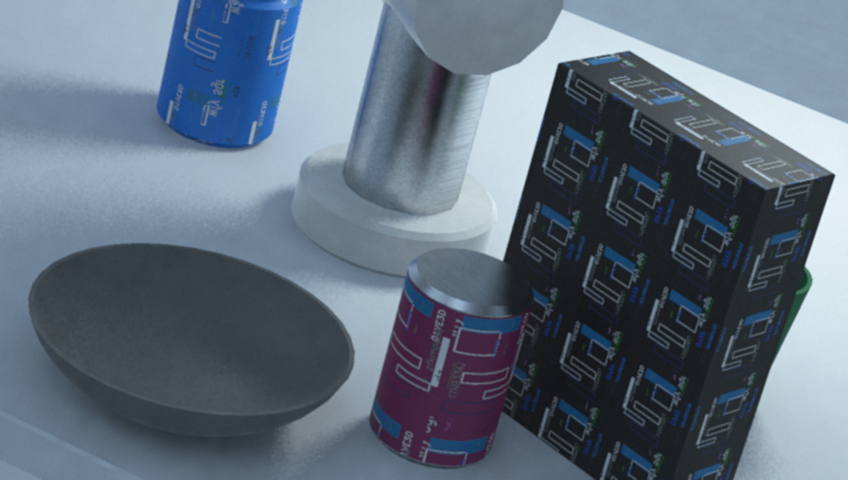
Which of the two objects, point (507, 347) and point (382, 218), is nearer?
point (507, 347)

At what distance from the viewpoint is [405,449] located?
156.3 centimetres

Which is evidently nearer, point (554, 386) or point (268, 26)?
point (554, 386)

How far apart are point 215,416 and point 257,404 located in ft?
0.318

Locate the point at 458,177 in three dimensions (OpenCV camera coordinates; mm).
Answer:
(23, -41, 1785)

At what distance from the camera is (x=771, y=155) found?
1.517 m

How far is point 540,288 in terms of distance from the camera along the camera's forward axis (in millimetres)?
1605

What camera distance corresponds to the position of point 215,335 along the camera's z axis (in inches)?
64.15

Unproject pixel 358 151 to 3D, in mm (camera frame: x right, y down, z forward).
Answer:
(-43, -58, 1778)

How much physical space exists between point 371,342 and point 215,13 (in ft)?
0.928

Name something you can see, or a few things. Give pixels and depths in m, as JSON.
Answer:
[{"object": "bowl", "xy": [189, 338], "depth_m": 1.626}, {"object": "can", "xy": [450, 357], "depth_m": 1.532}]

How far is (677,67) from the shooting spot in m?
2.214

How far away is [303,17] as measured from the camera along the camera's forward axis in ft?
6.964

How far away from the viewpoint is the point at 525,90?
2097mm

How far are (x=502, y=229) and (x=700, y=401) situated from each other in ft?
1.198

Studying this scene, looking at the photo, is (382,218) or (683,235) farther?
(382,218)

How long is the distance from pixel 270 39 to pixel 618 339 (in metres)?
0.402

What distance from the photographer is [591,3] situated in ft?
14.137
